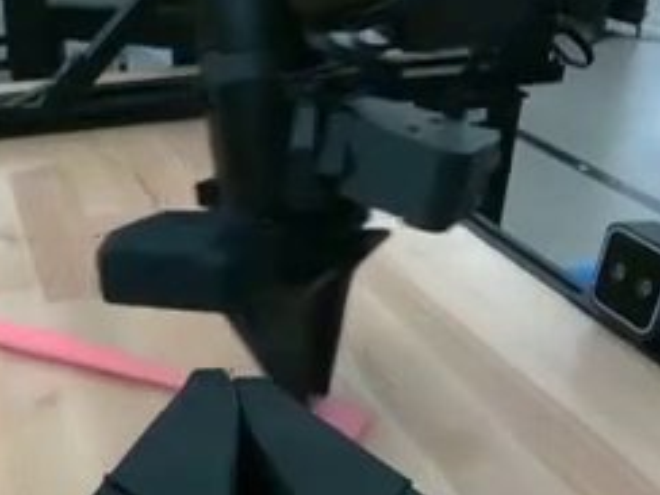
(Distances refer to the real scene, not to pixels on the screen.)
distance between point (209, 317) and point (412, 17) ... 16.8 cm
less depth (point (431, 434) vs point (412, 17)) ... point (412, 17)
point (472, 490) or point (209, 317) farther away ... point (209, 317)
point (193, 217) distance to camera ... 29.5 cm
